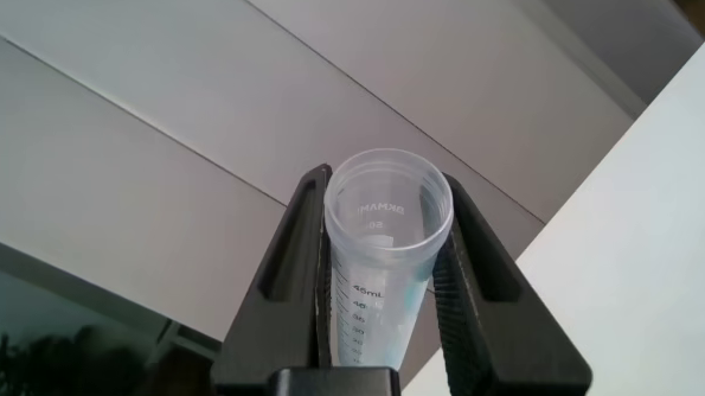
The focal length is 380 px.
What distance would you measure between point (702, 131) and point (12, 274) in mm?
3814

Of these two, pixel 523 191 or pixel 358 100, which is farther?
pixel 523 191

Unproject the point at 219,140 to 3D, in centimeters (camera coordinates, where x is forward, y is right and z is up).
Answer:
(99.7, -35.0, 15.2)

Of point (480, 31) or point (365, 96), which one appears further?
point (365, 96)

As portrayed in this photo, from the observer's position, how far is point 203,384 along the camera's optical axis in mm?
3240

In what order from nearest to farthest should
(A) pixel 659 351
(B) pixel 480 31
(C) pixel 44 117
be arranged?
1. (A) pixel 659 351
2. (B) pixel 480 31
3. (C) pixel 44 117

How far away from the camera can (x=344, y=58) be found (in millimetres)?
945

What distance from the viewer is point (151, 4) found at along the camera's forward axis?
880 millimetres

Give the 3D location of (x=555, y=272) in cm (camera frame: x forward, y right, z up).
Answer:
(33.1, 17.3, -6.3)

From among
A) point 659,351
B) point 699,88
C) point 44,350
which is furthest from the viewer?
point 44,350

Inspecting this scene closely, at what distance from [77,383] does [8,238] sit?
2.838m

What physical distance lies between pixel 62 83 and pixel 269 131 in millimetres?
499

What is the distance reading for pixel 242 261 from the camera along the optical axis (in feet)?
3.347

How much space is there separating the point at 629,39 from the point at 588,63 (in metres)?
0.256

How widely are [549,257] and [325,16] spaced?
74.2 cm

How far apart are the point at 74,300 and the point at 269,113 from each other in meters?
2.953

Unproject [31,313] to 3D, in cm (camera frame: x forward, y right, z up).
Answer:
(282.0, -245.0, -88.1)

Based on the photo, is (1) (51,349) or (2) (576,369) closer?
(2) (576,369)

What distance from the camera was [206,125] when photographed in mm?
979

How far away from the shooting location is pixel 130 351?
10.069 ft

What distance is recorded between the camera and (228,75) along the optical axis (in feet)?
3.115

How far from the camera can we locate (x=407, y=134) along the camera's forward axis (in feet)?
3.499

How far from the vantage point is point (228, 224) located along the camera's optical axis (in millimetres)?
1015
